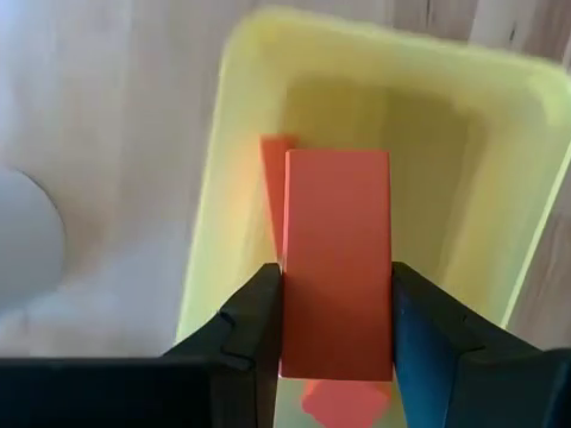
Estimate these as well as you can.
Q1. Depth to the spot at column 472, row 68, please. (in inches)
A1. 5.9

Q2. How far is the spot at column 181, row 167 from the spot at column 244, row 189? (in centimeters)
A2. 3.9

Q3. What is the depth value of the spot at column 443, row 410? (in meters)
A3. 0.068

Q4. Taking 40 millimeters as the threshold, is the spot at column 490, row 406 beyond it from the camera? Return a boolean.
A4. True

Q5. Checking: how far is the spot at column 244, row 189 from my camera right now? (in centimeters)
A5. 21.9

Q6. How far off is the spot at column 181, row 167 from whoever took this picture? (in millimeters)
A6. 224

